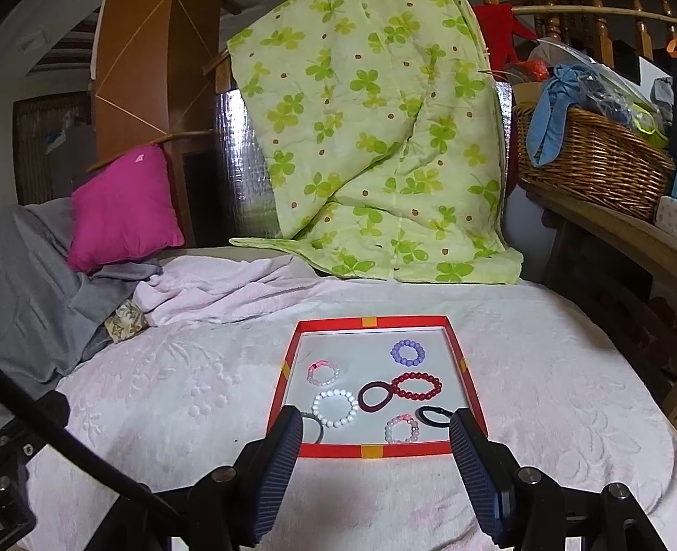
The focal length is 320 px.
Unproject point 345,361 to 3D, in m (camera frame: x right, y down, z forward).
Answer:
(0.010, 0.135, 0.492)

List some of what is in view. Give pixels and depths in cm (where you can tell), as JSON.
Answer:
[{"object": "maroon hair tie", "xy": [374, 396]}, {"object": "pale pink blanket", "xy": [550, 393], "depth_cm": 38.3}]

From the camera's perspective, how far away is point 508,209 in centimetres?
100.3

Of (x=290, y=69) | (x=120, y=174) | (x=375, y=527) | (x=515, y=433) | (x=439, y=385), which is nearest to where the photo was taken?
(x=375, y=527)

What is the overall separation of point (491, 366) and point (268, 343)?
390 millimetres

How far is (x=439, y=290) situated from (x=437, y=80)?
0.662m

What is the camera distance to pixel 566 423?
0.326 meters

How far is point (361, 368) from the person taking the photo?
47.1 cm

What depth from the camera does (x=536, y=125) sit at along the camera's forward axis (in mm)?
550

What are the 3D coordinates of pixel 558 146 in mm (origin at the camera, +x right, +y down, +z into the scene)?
(471, -313, 550)

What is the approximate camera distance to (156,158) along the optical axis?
84.6cm

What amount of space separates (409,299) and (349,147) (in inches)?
20.17

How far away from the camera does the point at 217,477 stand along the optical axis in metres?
0.070

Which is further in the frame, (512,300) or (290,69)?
(290,69)

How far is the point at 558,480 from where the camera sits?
0.828 feet

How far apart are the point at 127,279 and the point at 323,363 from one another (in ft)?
2.109

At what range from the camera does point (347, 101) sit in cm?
88.0

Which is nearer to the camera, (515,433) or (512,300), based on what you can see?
(515,433)
